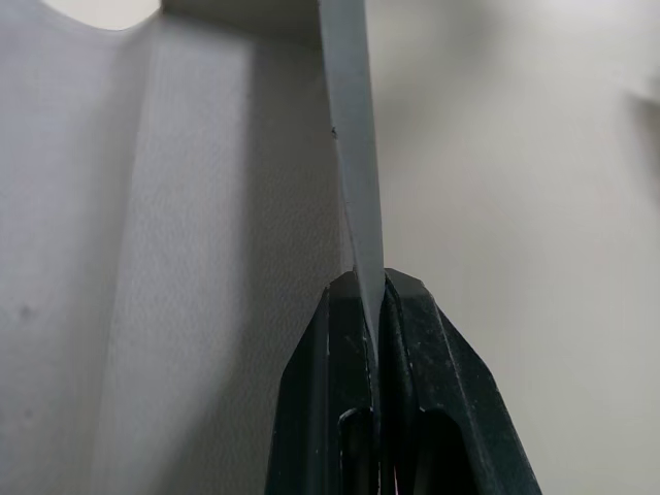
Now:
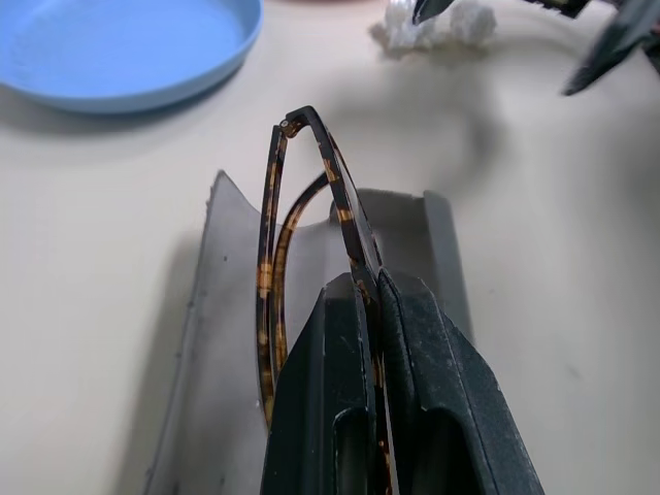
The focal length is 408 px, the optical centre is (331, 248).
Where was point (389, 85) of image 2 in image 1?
out of view
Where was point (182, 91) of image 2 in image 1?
out of view
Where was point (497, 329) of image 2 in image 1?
[578, 217]
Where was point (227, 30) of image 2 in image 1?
out of view
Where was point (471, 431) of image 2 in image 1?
on the gripper
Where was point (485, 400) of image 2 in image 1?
on the gripper
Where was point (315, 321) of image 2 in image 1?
on the gripper
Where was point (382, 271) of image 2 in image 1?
on the gripper
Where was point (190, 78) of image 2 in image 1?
out of view
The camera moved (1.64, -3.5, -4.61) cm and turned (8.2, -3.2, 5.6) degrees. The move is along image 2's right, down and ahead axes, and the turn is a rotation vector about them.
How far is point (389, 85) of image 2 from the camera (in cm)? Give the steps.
Same point in image 1: out of view, so can't triangulate
Depth ≈ 27.1 cm
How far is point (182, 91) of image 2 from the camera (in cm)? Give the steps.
Same point in image 1: out of view, so can't triangulate
Depth ≈ 24.2 cm
